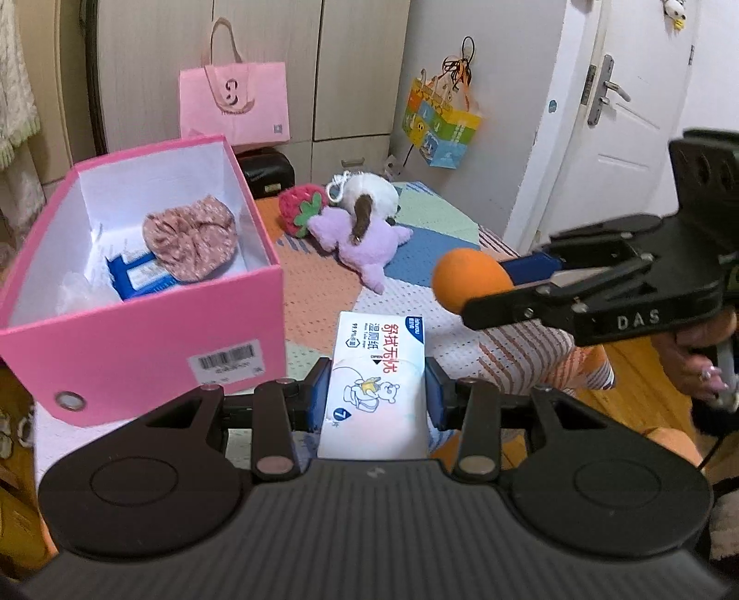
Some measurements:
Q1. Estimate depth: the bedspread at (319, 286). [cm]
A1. About 34.6 centimeters.

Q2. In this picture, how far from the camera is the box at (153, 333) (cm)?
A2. About 16.4 centimeters.

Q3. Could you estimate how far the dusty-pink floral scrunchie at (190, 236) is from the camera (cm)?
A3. About 30.4 centimeters.

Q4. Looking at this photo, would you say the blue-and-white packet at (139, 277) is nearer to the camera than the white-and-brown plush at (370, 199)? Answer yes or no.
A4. Yes.

